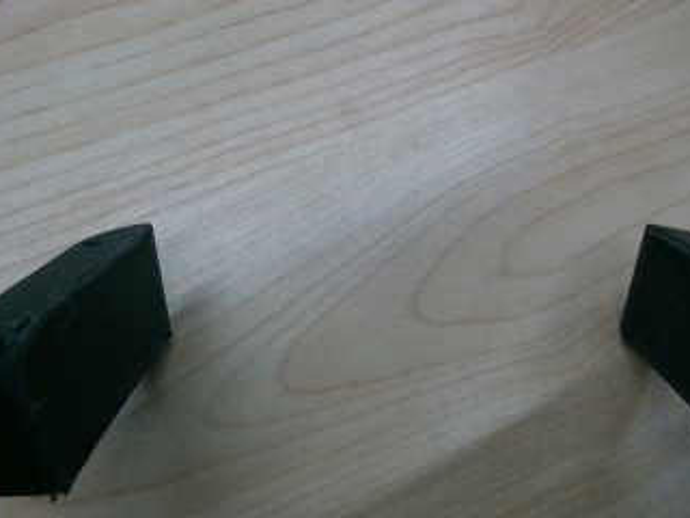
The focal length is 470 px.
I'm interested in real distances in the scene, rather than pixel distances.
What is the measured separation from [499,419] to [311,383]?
36mm

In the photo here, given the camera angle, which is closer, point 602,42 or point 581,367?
point 581,367

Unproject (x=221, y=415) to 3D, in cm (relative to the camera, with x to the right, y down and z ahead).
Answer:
(-2.3, 2.9, 8.9)

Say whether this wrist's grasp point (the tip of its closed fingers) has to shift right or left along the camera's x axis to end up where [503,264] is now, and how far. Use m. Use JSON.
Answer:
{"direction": "right", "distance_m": 0.024}

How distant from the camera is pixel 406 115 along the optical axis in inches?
4.48

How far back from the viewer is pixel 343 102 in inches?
4.56

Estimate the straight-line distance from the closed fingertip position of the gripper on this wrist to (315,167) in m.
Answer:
0.023

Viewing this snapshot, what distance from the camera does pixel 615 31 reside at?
0.123 metres

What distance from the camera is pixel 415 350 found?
9.2 centimetres

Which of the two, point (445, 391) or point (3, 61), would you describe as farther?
point (3, 61)

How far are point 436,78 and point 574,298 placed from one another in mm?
64

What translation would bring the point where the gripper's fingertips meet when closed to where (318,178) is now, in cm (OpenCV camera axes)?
(-1.6, -1.4, 0.1)

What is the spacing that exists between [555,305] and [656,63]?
76 millimetres

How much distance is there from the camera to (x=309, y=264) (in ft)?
0.328

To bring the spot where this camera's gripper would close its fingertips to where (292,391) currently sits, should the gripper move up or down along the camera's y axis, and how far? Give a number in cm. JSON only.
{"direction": "down", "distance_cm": 3.0}

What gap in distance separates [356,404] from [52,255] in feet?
0.235

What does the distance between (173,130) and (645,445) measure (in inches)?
4.75

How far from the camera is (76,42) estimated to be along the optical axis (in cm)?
12.5

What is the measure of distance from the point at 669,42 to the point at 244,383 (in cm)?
13.8

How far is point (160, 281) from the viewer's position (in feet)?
0.272

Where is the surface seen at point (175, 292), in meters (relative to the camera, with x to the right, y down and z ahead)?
(-0.035, 0.007, 0.099)

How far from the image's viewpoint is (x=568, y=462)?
83mm

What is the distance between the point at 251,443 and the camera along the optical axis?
3.41 inches

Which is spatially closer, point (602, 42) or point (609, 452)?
point (609, 452)

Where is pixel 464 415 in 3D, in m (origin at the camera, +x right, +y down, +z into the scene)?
(0.023, 0.029, 0.087)
